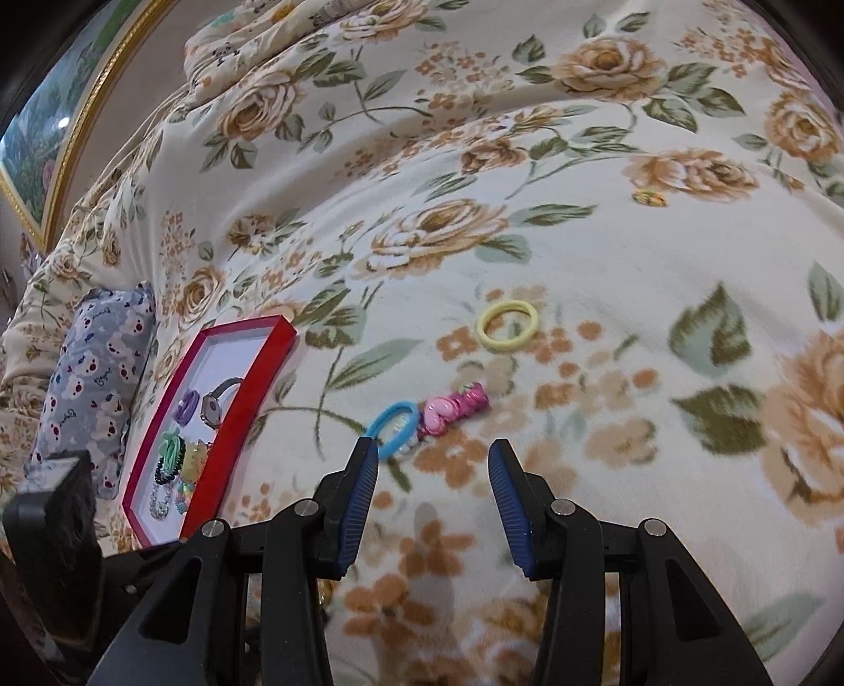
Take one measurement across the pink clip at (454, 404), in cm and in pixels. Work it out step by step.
Physical size ≈ 4.2 cm
Opposite edges: (419, 426), (482, 388)
Size in pixels = √((482 - 419)² + (426 - 388)²) = 74 px
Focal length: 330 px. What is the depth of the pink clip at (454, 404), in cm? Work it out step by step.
Distance from the camera = focal length × physical size / size in pixels = 330 × 4.2 / 74 = 18.7 cm
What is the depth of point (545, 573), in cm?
6.3
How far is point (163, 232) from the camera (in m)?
0.499
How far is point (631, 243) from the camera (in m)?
0.185
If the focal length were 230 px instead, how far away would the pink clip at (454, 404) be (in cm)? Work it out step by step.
Distance from the camera = focal length × physical size / size in pixels = 230 × 4.2 / 74 = 13.1 cm
